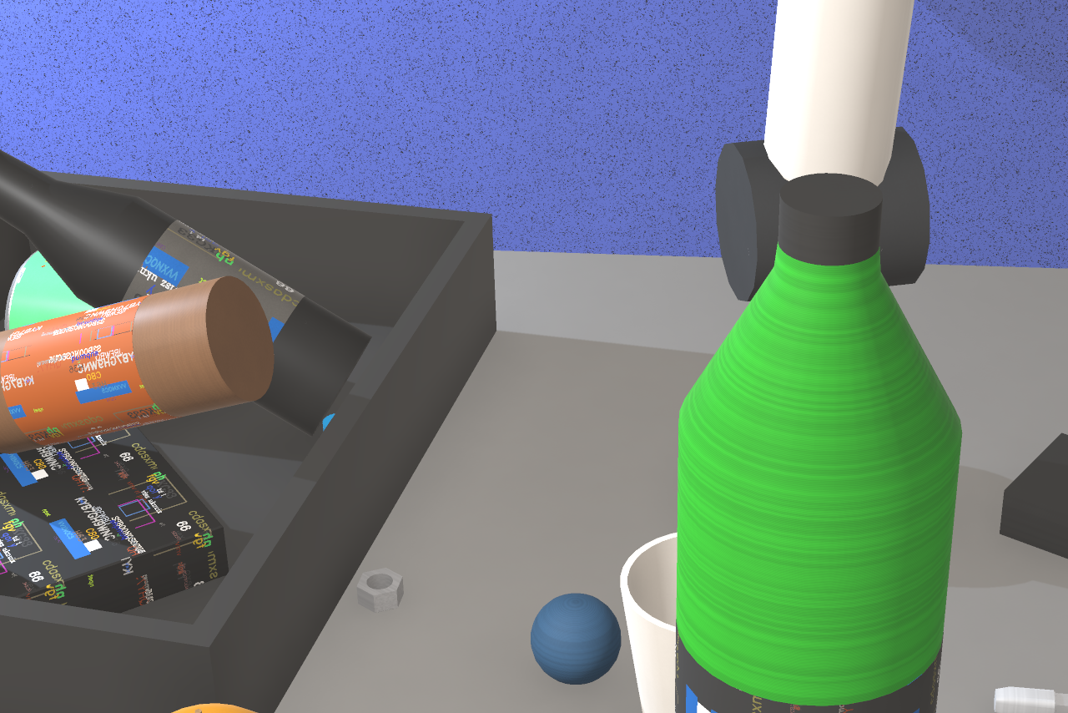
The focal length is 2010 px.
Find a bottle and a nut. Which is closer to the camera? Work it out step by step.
Bottle: pixel (816, 485), depth ≈ 59.1 cm
Nut: pixel (380, 589), depth ≈ 93.0 cm
Depths: 59.1 < 93.0
Answer: bottle
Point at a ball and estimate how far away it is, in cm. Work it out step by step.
Location: (576, 639)
Edge pixels: (575, 594), (575, 684)
Size in pixels = 684 - 594 = 90 px
Real size ≈ 3.9 cm
Distance = focal length × real size / size in pixels = 2010 × 3.9 / 90 = 87.1 cm
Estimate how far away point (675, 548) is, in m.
0.841
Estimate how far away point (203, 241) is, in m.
1.010
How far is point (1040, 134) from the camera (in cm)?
150.7
